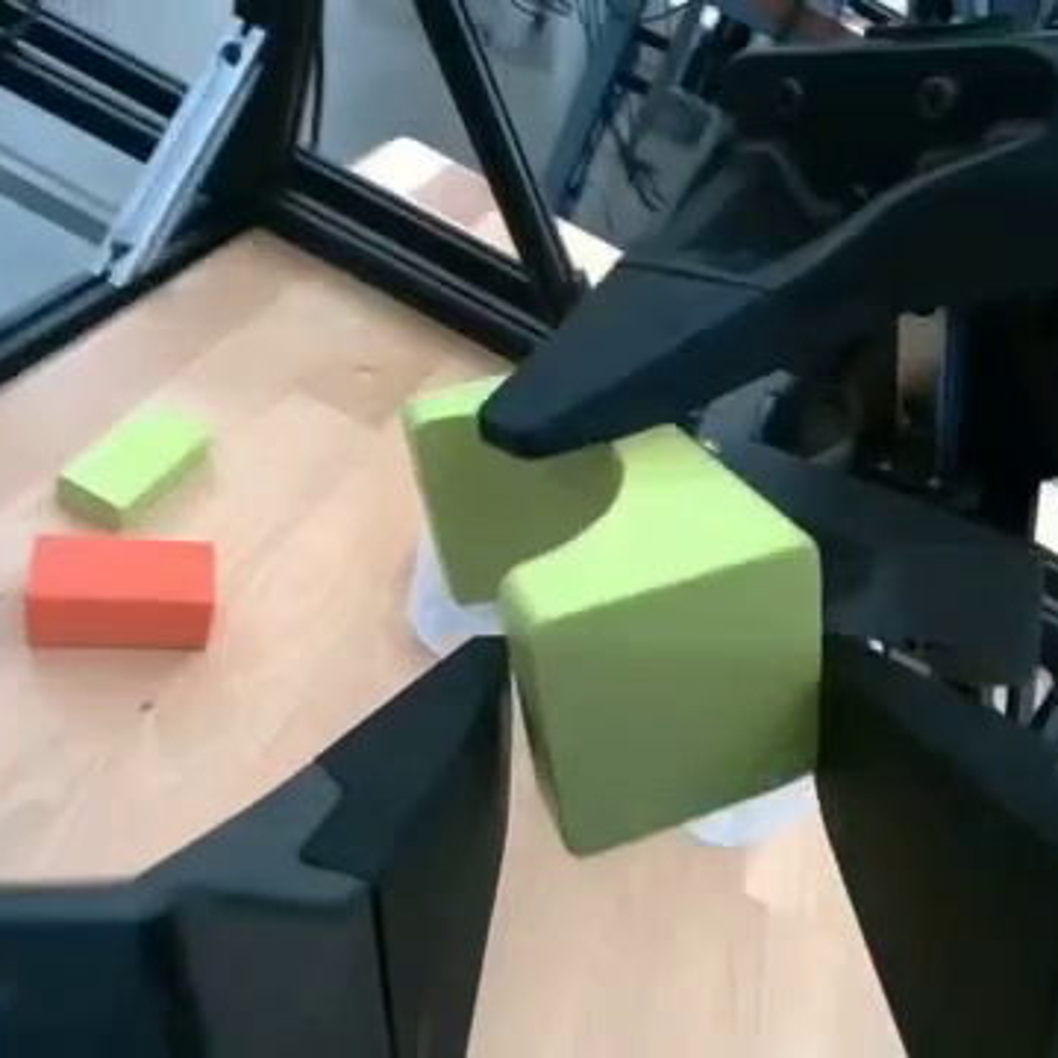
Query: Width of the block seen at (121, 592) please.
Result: My estimate is 3.8 cm.
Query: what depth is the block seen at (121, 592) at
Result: 33.3 cm, roughly.
